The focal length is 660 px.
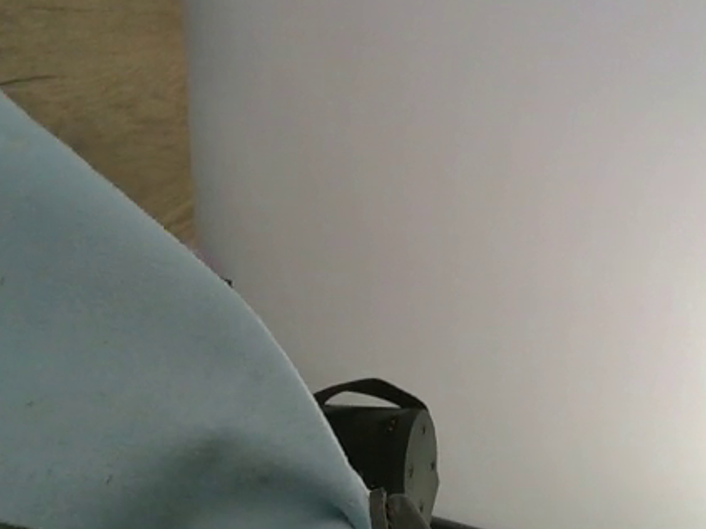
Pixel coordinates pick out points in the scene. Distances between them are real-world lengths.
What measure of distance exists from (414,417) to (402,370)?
1.300 feet

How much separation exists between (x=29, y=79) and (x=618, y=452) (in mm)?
628

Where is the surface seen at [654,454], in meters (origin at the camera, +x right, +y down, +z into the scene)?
(0.310, 0.195, 0.659)

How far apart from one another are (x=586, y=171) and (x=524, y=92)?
88 millimetres

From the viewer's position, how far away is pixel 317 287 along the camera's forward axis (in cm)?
70.0

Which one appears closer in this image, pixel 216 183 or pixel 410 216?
pixel 410 216

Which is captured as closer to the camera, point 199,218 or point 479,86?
point 479,86

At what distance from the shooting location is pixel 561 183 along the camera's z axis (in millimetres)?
587

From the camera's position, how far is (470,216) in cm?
62.2

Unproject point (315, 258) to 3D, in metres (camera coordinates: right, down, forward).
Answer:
(-0.039, -0.006, 0.686)

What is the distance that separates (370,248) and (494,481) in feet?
1.001

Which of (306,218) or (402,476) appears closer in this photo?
(402,476)

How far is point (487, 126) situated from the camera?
1.927ft

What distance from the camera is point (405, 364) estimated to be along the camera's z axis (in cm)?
70.4

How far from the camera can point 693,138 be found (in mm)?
542

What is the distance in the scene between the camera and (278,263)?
2.303ft

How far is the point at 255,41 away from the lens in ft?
2.030

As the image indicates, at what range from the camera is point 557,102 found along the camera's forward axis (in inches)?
22.19

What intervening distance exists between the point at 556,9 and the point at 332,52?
0.643 ft

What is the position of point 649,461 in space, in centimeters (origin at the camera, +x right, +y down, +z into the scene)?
(30.7, 20.3, 66.4)

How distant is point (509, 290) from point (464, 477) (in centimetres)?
24.3

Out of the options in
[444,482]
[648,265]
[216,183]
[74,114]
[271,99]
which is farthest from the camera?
[444,482]

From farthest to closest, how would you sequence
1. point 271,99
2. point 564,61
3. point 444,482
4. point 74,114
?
1. point 444,482
2. point 271,99
3. point 564,61
4. point 74,114
